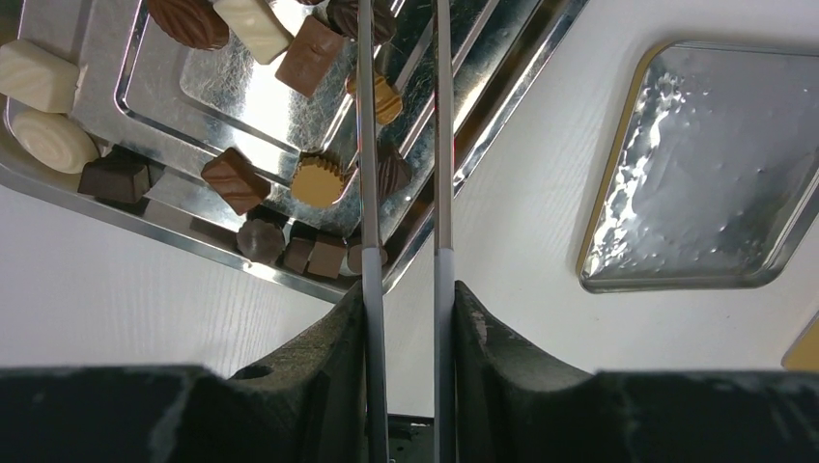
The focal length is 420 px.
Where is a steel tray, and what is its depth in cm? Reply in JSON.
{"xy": [706, 207], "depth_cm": 31.1}
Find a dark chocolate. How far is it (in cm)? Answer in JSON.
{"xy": [317, 43], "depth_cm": 20.7}
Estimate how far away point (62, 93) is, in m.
0.209
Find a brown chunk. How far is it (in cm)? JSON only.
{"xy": [328, 250], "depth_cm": 26.7}
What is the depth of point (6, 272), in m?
0.264
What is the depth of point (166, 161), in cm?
24.0
